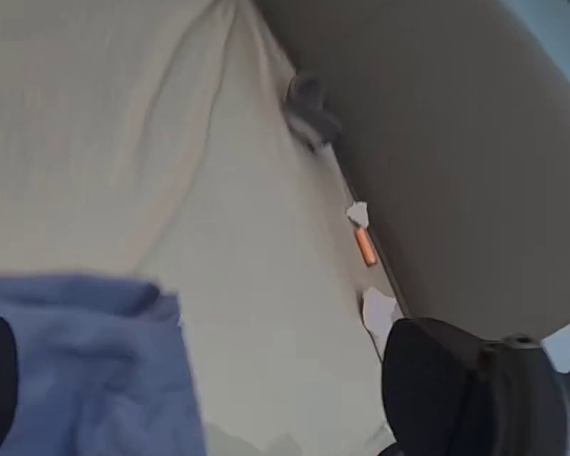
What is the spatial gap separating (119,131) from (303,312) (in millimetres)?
298

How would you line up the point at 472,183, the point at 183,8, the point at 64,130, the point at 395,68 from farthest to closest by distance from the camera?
the point at 395,68
the point at 472,183
the point at 183,8
the point at 64,130

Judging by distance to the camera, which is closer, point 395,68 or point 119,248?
point 119,248

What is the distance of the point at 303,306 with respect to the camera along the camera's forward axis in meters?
0.499

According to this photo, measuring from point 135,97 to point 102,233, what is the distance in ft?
0.568

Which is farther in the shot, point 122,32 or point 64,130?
point 122,32

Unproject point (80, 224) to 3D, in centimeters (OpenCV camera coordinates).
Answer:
(-14.9, 0.2, 27.3)

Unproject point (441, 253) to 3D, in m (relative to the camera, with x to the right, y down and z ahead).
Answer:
(0.292, 0.056, 0.738)

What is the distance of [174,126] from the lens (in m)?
0.426

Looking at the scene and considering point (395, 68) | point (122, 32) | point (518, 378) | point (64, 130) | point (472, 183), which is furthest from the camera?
point (395, 68)

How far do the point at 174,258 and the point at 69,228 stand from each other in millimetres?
103

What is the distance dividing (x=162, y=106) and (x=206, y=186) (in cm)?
10.5

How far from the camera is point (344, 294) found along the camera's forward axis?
0.618 metres

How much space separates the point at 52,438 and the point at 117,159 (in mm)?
236

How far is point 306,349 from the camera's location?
0.463 meters

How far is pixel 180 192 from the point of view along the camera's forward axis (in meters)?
0.391

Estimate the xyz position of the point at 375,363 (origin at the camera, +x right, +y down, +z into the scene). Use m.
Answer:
(0.142, 0.210, 0.606)

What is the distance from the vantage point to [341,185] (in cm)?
83.7

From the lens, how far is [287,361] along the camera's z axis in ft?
1.388

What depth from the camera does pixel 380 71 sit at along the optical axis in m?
0.819

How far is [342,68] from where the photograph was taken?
869 millimetres

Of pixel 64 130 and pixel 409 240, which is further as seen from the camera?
pixel 409 240

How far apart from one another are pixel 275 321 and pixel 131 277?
0.617 ft
